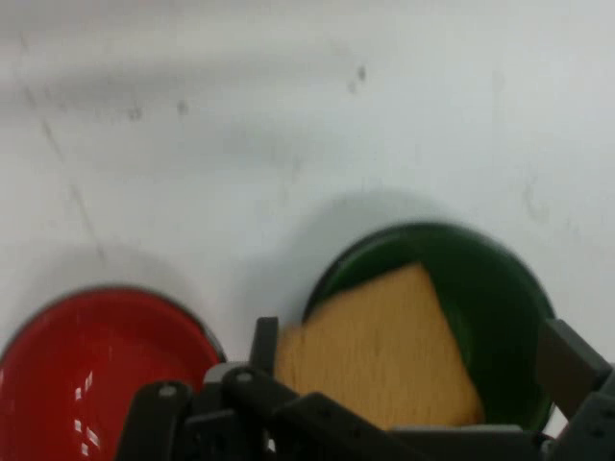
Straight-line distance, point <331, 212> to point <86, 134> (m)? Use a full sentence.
Point <331, 212> and point <86, 134> are 0.187 m apart.
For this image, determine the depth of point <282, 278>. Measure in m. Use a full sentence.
The range from the camera to point <282, 278> is 0.413 m.
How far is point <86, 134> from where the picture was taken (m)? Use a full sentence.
By my estimate, point <86, 134> is 0.427 m from the camera.
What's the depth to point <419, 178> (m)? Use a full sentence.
Measured from the camera, point <419, 178> is 0.413 m away.
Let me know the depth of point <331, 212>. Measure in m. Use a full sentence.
The picture puts point <331, 212> at a depth of 0.414 m.
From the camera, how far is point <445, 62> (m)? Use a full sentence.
The camera is separated from point <445, 62> by 0.418 m.
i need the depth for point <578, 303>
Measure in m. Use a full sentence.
The range from the camera to point <578, 303> is 0.402 m.
